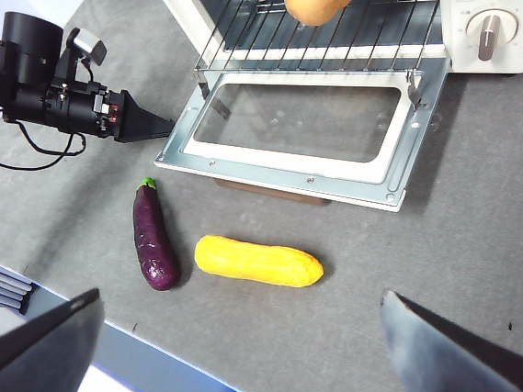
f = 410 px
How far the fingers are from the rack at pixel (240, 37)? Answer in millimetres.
433
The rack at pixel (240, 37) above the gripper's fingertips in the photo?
yes
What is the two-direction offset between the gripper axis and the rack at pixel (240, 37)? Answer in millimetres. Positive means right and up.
-2, 95
